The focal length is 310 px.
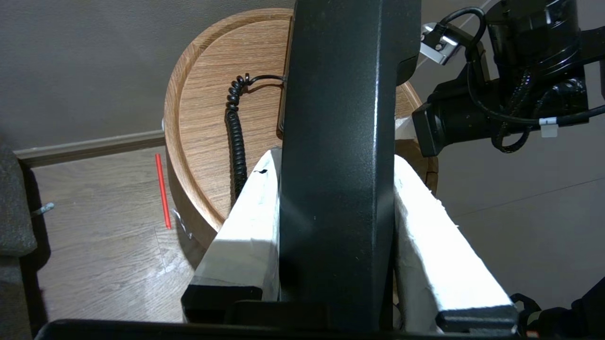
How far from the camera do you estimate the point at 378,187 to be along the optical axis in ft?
0.281

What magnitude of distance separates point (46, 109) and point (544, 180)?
3.894 feet

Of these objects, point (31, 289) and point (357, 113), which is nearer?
point (357, 113)

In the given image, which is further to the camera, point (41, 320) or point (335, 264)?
point (41, 320)

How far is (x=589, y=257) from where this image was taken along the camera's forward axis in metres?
0.743

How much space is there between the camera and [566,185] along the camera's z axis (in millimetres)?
735

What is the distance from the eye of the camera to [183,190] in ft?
1.163

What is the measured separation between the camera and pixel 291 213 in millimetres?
93

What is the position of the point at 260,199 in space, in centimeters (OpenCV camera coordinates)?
(-1.2, 0.7, 9.1)

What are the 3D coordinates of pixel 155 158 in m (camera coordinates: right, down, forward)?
(-0.470, -0.054, 0.984)

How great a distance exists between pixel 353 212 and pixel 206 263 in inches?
1.58

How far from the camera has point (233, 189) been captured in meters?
0.370

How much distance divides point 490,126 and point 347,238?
0.295 metres

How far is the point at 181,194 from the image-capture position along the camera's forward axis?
365 millimetres

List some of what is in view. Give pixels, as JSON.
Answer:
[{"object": "red stick", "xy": [162, 188]}]

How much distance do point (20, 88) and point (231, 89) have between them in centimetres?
48.5

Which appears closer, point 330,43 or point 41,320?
point 330,43

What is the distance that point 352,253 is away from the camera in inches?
3.26
